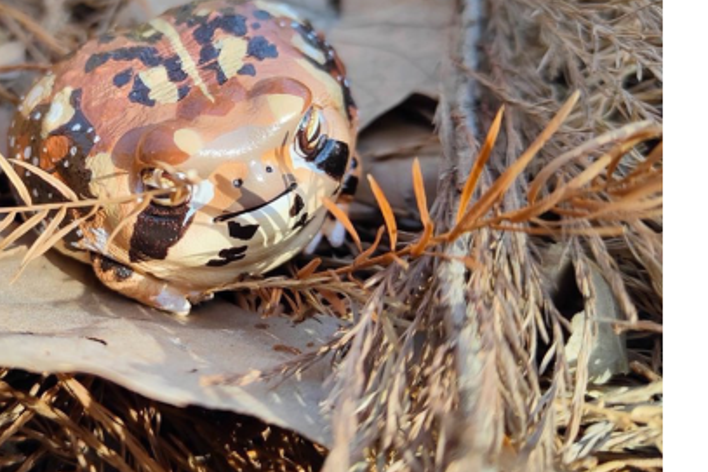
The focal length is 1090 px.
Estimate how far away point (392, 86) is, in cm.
20.9
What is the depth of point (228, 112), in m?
0.162
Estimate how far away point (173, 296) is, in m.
0.172
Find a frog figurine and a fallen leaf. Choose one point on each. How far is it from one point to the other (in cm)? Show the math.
Frog figurine: pixel (193, 148), depth ≈ 15.7 cm
Fallen leaf: pixel (100, 338), depth ≈ 15.0 cm
Gap in the image plane ≈ 2.9 cm
Depth gap = 15.7 − 15.0 = 0.7 cm
Total distance = √(gap in the image plane² + depth gap²) = √(2.9² + 0.7²) = 3.0 cm
